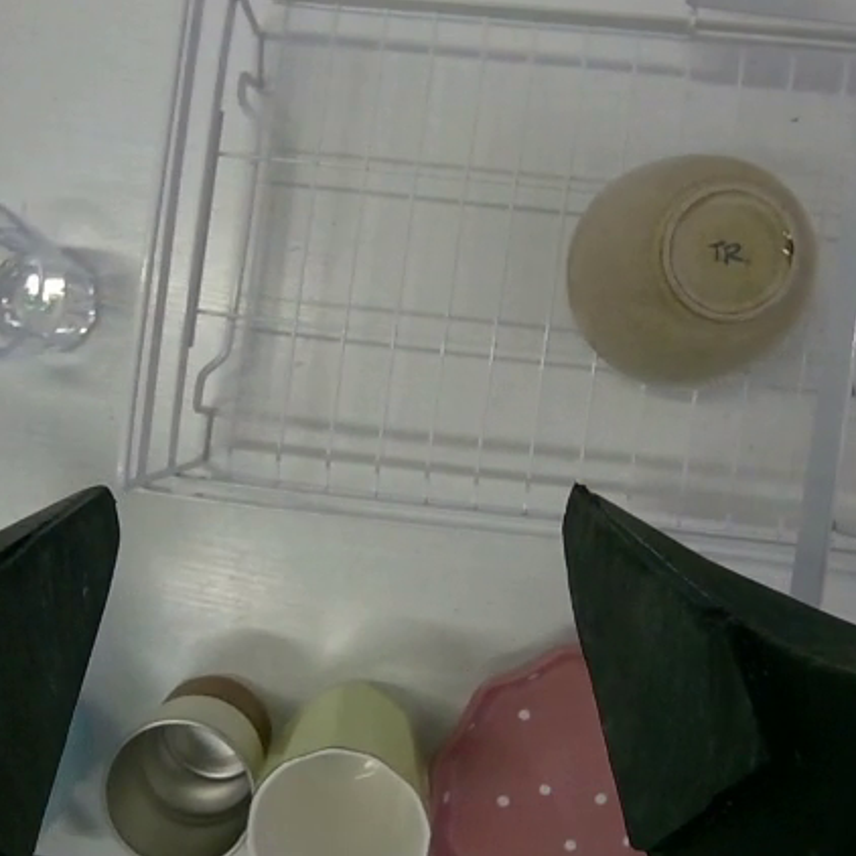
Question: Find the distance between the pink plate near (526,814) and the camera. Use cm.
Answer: 45.4 centimetres

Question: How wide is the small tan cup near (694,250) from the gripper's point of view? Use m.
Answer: 0.112 metres

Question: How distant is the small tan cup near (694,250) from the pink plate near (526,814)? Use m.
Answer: 0.324 metres

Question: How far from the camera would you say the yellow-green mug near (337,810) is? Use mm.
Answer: 374 millimetres

